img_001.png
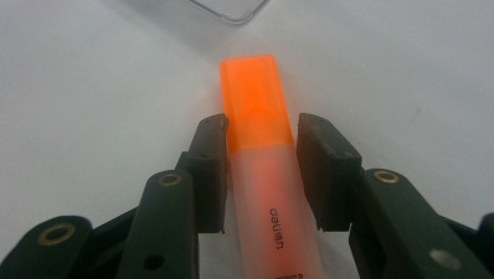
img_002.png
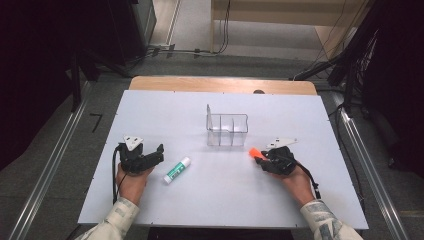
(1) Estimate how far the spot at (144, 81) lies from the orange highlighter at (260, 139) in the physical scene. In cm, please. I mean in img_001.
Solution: About 6.4 cm
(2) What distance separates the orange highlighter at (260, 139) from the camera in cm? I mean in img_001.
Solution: About 9.7 cm
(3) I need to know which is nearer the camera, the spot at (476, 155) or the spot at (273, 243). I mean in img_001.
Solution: The spot at (273, 243)
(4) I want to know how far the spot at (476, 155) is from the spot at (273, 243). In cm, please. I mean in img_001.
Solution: About 9.5 cm
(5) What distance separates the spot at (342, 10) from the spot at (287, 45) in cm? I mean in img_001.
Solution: About 3.8 cm
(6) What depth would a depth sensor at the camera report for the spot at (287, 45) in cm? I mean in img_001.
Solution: About 13.2 cm
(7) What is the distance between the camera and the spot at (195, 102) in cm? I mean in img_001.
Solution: About 11.9 cm
